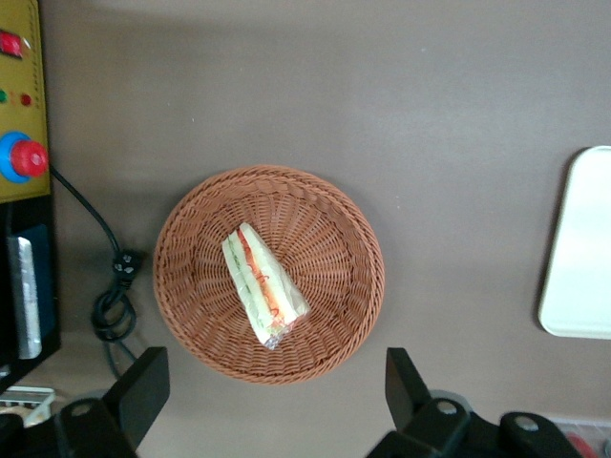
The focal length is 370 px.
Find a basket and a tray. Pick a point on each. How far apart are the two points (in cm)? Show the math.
Basket: at (191, 229), depth ≈ 48.2 cm
Tray: at (582, 248), depth ≈ 50.4 cm
Difference in the image plane ≈ 52.9 cm
Depth difference = 50.4 - 48.2 = 2.2 cm
Total distance = sqrt(difference in the image plane^2 + depth difference^2) = sqrt(52.9^2 + 2.2^2) = 52.9 cm
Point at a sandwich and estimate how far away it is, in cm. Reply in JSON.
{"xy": [263, 283], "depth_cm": 42.6}
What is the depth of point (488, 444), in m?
0.097
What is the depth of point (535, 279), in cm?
51.8
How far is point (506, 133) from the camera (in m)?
0.472
